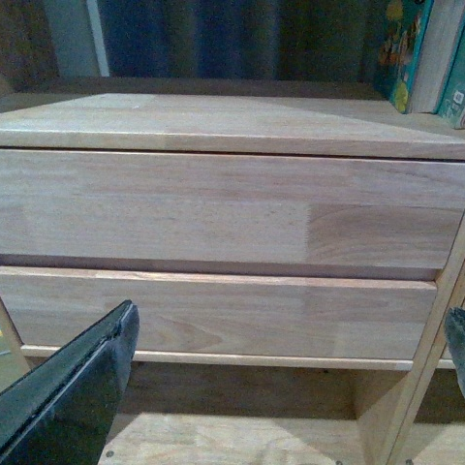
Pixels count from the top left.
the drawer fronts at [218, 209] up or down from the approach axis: down
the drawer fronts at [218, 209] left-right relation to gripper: left
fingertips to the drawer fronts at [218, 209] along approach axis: 11.9 in
